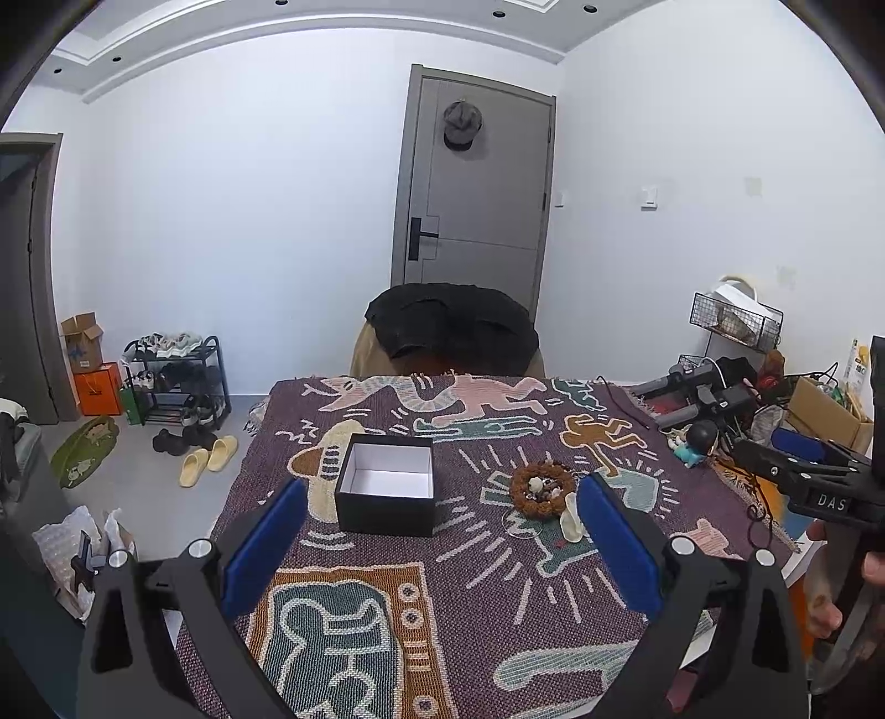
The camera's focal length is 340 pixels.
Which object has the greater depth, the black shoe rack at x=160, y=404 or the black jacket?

black shoe rack

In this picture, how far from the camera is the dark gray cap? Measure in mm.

1385

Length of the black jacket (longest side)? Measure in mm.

483

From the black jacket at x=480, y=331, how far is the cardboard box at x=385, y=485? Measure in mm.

583

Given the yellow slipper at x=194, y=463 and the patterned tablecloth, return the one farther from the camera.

yellow slipper

